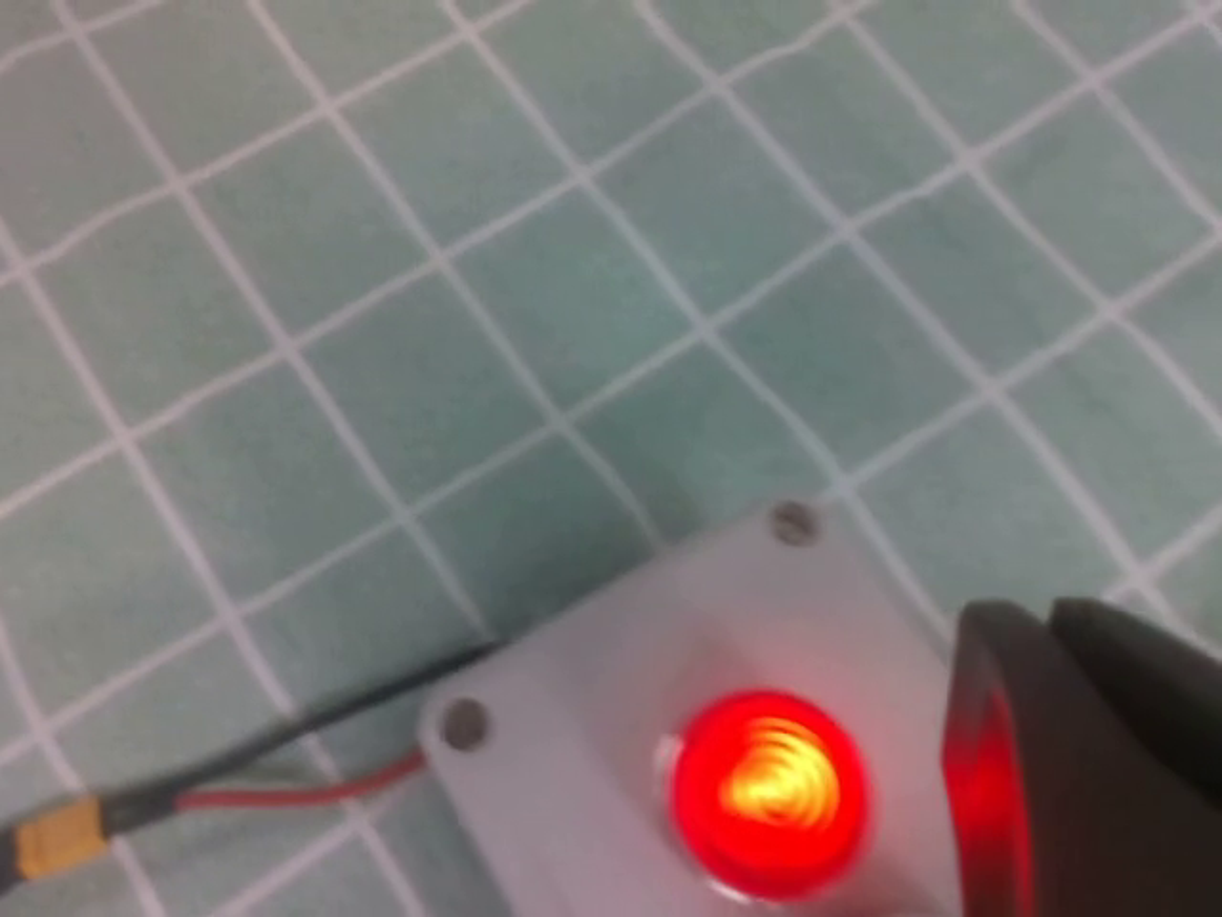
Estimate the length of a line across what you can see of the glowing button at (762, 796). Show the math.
True size ≈ 2.6 cm
Endpoints: (671, 796), (867, 796)
Size in the image = 867 - 671 = 196 px
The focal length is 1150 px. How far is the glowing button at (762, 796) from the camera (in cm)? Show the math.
Distance from the camera = focal length × true size / size in the image = 1150 × 2.6 / 196 = 15.3 cm
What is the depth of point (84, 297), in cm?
26.0
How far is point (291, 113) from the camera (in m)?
0.28
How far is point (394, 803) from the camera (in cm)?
22.4
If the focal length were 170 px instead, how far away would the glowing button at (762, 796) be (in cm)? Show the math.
Distance from the camera = focal length × true size / size in the image = 170 × 2.6 / 196 = 2.3 cm
